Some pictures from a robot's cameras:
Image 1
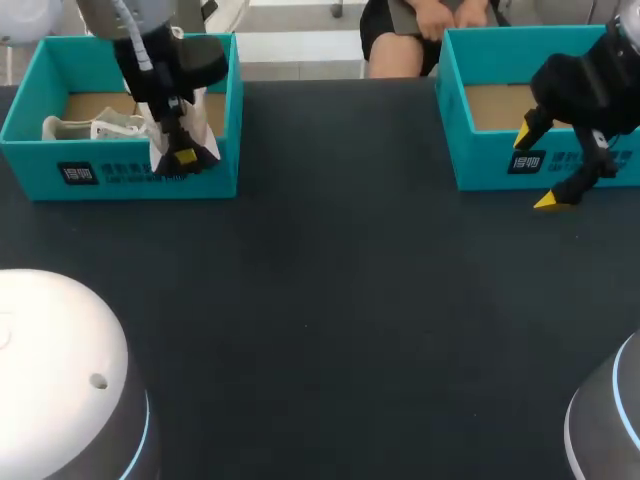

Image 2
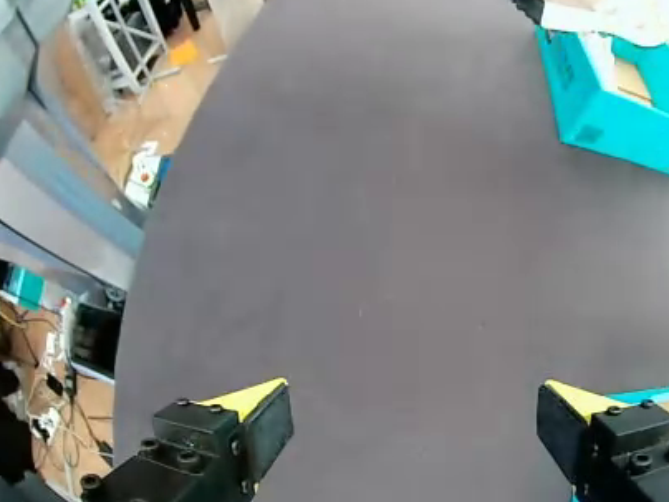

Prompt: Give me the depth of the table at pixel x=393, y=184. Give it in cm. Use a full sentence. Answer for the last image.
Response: The distance from the camera to the table at pixel x=393, y=184 is 47 centimeters.

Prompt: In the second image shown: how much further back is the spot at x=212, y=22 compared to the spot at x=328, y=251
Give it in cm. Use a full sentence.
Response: The additional distance from the camera to the spot at x=212, y=22, beyond the spot at x=328, y=251, is 151 centimeters.

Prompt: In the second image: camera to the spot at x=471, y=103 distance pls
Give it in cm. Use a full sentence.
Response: As far as I can tell, the spot at x=471, y=103 is 51 centimeters from the camera.

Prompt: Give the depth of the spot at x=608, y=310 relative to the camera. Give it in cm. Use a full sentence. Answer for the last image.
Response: The spot at x=608, y=310 is at a depth of 37 centimeters.

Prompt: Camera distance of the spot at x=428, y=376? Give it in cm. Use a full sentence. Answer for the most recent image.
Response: The camera sees the spot at x=428, y=376 at a depth of 38 centimeters.

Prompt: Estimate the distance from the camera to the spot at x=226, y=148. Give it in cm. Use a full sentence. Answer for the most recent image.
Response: The image puts the spot at x=226, y=148 at a depth of 53 centimeters.

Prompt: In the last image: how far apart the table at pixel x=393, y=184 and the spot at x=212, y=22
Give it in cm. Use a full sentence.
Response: Measured in 3D, the distance from the table at pixel x=393, y=184 to the spot at x=212, y=22 is 233 centimeters.

